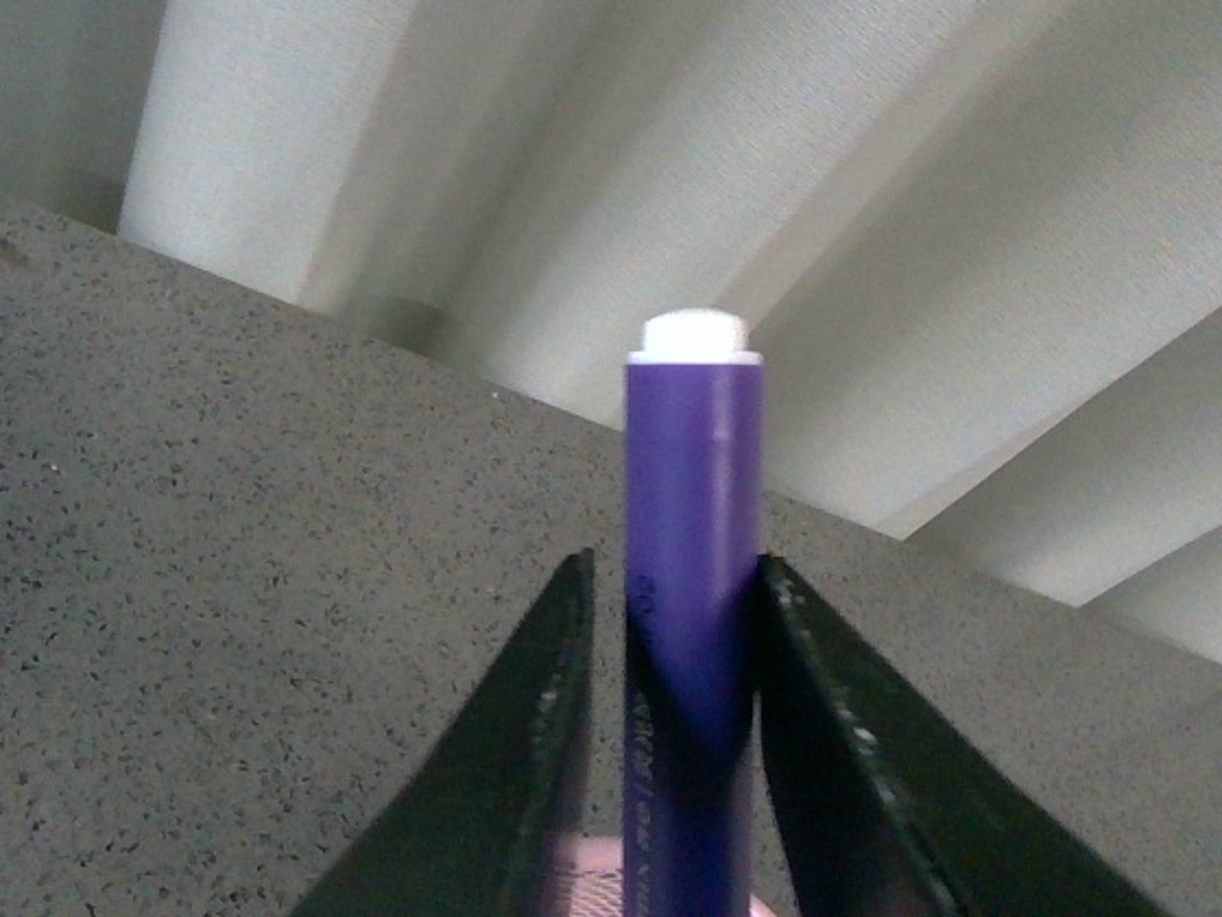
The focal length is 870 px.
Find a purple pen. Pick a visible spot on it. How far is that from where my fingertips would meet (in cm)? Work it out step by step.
Where the fingertips would meet: pixel (662, 588), depth ≈ 10.2 cm
Purple pen: pixel (697, 376), depth ≈ 8.8 cm
Ahead = object depth − fingertip depth = 8.8 − 10.2 = -1.4 cm
Right of the fingertips ≈ 0.2 cm
Down from the fingertips ≈ -2.4 cm
Distance = √(ahead² + right² + down²) = √((-1.4)² + 0.2² + (-2.4)²) = 2.8 cm
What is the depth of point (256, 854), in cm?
20.2
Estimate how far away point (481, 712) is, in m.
0.07
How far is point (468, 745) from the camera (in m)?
0.07
